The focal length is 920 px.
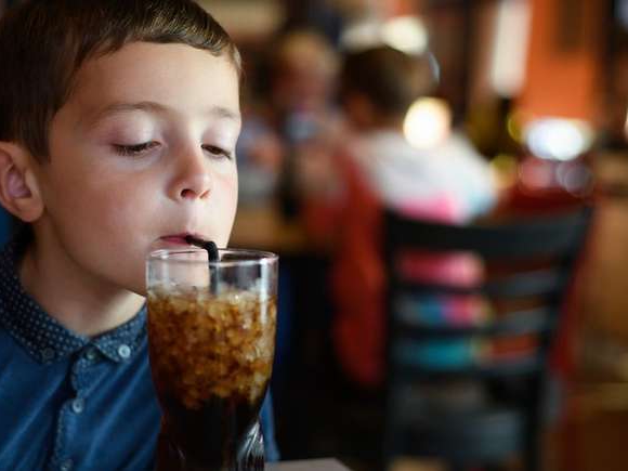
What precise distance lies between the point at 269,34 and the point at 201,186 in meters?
4.91

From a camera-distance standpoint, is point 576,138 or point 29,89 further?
point 576,138

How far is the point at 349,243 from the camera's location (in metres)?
2.39

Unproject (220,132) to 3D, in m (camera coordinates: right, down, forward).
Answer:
(-0.08, -0.09, 0.79)

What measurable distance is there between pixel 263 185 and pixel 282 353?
710 millimetres

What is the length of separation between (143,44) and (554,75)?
7.06 metres

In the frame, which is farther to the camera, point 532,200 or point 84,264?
point 532,200

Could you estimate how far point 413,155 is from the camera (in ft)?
7.88

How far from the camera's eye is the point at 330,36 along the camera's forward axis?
8.77 metres

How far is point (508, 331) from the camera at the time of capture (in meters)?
2.07

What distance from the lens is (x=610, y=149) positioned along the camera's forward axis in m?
5.60

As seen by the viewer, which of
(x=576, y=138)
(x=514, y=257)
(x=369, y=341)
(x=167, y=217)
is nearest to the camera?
(x=167, y=217)

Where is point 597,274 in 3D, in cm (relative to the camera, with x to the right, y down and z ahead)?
(161, 22, 534)

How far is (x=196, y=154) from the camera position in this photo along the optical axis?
2.49 ft

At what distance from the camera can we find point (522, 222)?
6.50ft

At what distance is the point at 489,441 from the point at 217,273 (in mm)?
1637

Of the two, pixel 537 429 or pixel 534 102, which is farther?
pixel 534 102

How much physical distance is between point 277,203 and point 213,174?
2.27m

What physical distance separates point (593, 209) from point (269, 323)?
1498 millimetres

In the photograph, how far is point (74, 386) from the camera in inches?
34.6

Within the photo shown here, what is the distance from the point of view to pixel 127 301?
2.98 ft

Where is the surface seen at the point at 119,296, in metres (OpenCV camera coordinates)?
(-0.19, 0.06, 0.90)

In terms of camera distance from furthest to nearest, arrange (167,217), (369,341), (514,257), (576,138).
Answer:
(576,138) > (369,341) > (514,257) > (167,217)
